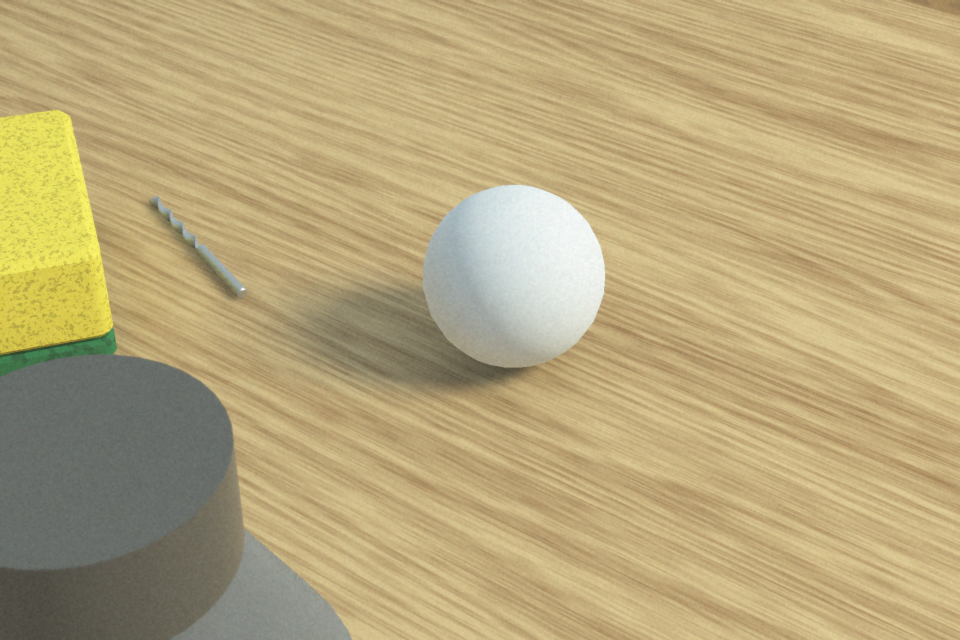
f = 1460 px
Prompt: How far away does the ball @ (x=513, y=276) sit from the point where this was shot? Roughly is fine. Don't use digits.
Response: Three hundred twenty-one millimetres

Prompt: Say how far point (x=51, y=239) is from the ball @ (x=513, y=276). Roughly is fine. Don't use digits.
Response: One hundred seven millimetres

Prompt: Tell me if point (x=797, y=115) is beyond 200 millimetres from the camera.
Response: Yep

